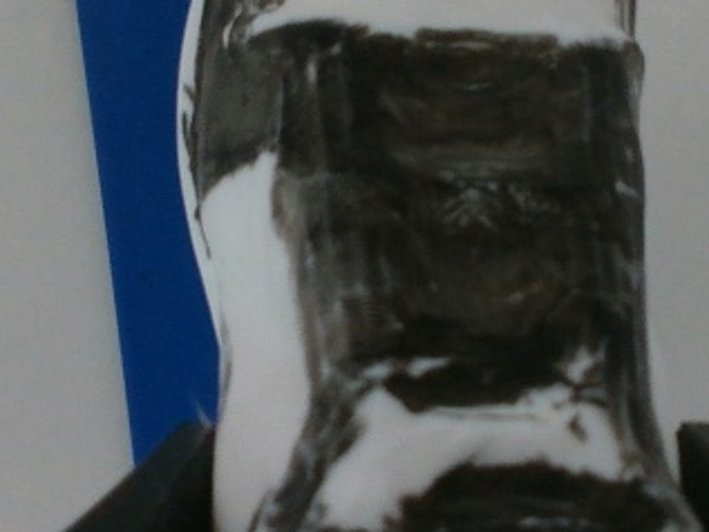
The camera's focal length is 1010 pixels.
The actual distance between the shoe at <426, 249> and the spot at <27, 302> is close to 12.0 centimetres.
Of the two, the shoe at <426, 249> and the spot at <27, 302>, the farther is the spot at <27, 302>.
The estimated depth of the spot at <405, 43> from the camera is 9.6 centimetres.
The spot at <584, 334> sits 16.5 centimetres from the camera.
A straight line from the spot at <405, 43> to the spot at <584, 334> would be 8.3 centimetres long.
In terms of distance to the camera, between the spot at <332, 130> and the spot at <596, 106> the larger belongs to the spot at <596, 106>.
